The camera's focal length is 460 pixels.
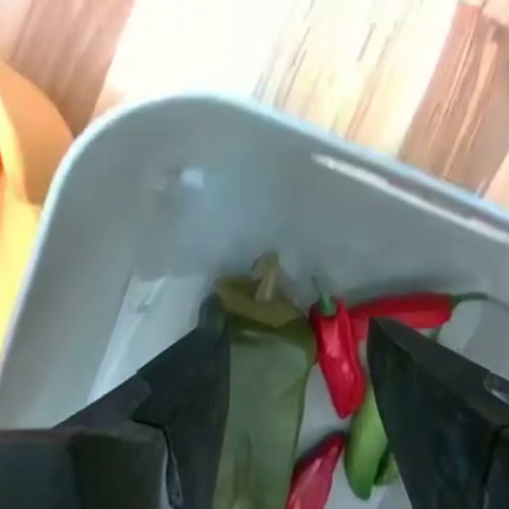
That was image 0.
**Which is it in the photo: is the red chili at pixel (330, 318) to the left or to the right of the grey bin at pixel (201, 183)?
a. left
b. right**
b

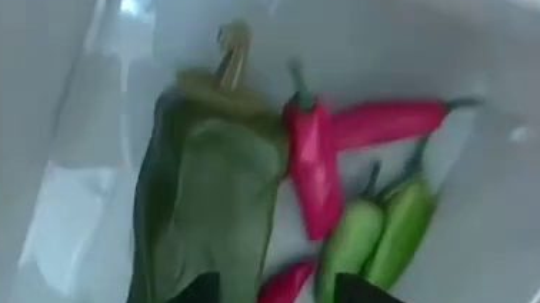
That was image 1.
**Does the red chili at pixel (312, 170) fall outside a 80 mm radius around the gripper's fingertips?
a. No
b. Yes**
a

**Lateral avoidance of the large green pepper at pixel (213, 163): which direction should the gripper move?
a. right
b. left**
a

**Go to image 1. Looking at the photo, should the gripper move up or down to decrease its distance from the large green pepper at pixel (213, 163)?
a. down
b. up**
b

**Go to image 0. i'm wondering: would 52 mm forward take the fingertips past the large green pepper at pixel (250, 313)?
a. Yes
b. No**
a

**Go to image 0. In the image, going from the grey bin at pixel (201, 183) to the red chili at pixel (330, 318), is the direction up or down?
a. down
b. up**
a

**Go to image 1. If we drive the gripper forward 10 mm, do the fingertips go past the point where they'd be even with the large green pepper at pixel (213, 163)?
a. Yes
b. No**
b

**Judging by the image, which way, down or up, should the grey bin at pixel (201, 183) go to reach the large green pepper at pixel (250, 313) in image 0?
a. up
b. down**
b

